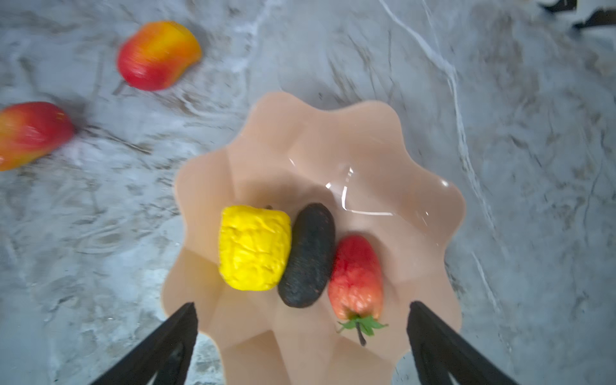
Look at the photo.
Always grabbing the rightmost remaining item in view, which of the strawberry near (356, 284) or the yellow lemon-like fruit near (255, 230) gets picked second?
the yellow lemon-like fruit

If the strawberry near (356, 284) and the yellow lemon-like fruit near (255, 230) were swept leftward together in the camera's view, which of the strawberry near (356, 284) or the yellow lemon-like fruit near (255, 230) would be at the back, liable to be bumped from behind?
the strawberry

